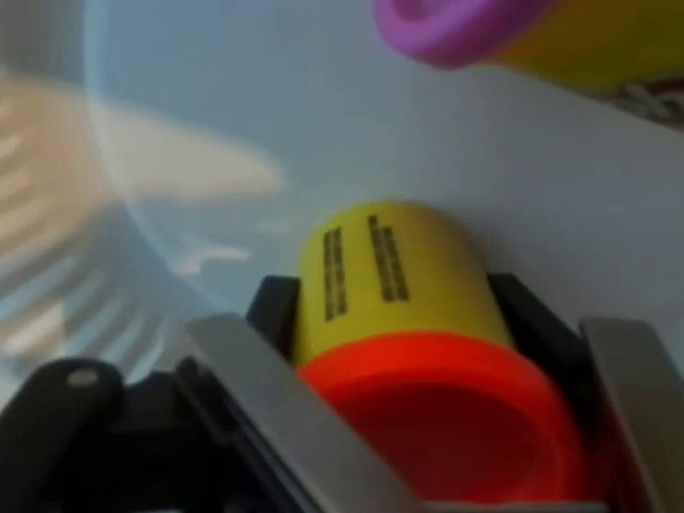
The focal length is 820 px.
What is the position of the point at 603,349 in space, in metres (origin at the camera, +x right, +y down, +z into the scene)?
(0.035, 0.013, 0.118)

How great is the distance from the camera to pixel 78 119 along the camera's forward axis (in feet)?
0.492

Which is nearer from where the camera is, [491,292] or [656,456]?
[656,456]

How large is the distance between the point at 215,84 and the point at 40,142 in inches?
1.40

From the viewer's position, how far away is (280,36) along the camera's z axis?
5.60 inches

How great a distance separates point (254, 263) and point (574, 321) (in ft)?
0.223

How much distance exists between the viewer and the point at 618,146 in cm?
15.6

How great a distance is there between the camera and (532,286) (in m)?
0.175

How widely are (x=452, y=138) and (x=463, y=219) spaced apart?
0.060 ft

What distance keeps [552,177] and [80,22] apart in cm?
9.2

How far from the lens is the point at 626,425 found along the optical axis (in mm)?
101

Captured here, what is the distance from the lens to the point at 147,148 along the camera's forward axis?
6.13 inches

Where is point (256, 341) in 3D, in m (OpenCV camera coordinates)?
(-0.012, 0.012, 0.114)

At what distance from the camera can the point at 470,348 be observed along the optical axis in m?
0.117

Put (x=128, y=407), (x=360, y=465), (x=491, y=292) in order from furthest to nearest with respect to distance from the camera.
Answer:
(x=491, y=292), (x=128, y=407), (x=360, y=465)

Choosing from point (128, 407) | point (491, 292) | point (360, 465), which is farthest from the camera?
point (491, 292)

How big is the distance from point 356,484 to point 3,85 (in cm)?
9.8

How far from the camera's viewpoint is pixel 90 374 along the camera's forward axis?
0.111 m

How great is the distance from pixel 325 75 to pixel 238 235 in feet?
0.132

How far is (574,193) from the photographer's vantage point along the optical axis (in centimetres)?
16.2

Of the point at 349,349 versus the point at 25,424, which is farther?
the point at 349,349

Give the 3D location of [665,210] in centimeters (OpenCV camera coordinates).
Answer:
(6.0, -0.9, 16.3)

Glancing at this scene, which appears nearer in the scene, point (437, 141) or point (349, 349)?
point (349, 349)
